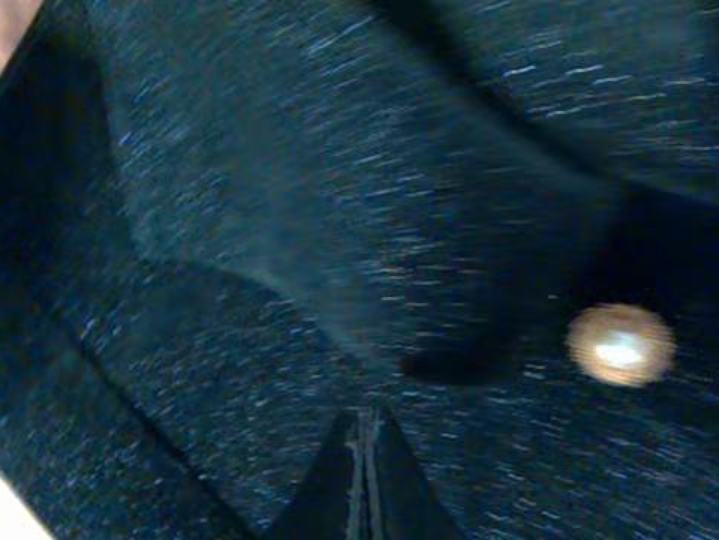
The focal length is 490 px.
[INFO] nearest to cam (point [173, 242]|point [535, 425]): point [535, 425]
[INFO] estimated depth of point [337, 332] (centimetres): 18.1
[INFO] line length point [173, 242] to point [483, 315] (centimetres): 13.0
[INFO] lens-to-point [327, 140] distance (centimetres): 17.4
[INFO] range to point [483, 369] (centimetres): 16.4
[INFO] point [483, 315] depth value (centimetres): 16.4
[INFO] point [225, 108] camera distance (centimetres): 18.9
